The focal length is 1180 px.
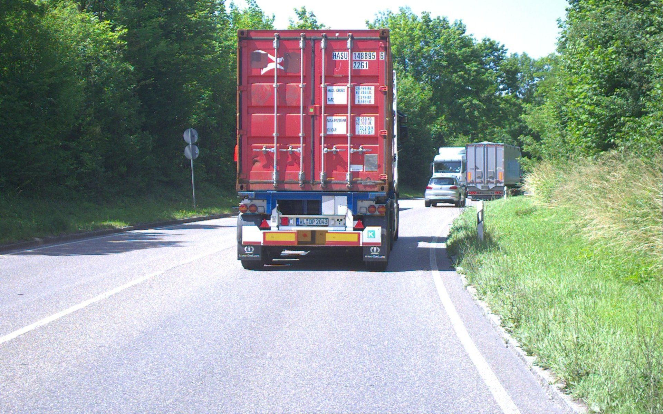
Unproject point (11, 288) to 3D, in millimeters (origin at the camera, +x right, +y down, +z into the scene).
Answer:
(-3921, 1056, 14609)

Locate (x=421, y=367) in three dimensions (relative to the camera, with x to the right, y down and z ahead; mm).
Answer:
(697, 1233, 8899)

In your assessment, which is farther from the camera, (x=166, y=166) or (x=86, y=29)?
(x=166, y=166)

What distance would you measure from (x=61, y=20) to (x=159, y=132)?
11.2 m

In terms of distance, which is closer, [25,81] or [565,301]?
[565,301]

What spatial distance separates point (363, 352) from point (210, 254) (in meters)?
10.9

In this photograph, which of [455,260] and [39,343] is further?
[455,260]

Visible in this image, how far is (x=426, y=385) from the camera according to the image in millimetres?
8158

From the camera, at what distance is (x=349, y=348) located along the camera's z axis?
9908 millimetres

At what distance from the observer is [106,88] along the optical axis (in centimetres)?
4447

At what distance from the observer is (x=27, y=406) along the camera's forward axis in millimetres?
7381

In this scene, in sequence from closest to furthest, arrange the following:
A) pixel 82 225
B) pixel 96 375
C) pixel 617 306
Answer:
pixel 96 375 < pixel 617 306 < pixel 82 225

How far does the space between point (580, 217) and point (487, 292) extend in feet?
42.1

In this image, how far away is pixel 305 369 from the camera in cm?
879

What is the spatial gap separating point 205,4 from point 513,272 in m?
37.5

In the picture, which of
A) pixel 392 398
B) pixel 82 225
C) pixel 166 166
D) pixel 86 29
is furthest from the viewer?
pixel 166 166

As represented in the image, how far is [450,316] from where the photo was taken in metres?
11.9

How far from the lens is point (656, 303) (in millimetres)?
12236

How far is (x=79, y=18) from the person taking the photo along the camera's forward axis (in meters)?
42.3

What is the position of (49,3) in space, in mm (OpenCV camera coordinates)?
(-8842, -6267, 37372)

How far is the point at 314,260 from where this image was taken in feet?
61.9

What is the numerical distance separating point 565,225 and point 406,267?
8.39 metres

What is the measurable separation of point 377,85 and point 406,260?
9.75 feet
